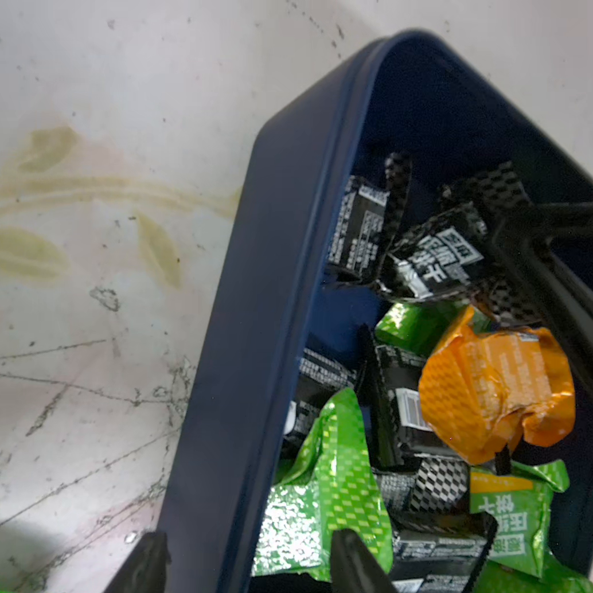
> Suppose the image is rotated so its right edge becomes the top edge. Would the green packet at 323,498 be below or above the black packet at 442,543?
Below
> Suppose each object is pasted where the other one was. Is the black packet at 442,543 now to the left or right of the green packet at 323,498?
Left
